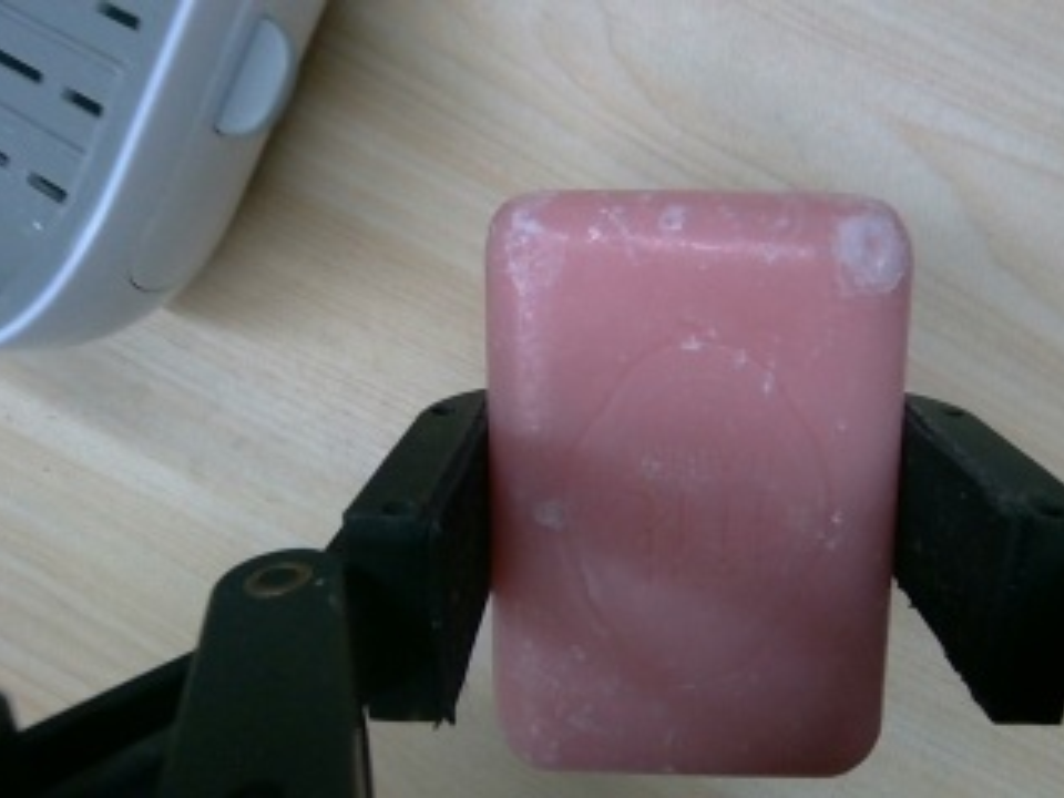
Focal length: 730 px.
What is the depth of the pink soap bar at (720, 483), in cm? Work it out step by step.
Real size ~ 4.7 cm
Edges: (493, 483), (896, 483)
Apparent size = 896 - 493 = 403 px
Distance = focal length * real size / apparent size = 730 * 4.7 / 403 = 8.5 cm
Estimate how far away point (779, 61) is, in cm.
15.3
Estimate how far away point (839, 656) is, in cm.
8.5
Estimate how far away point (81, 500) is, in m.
0.173
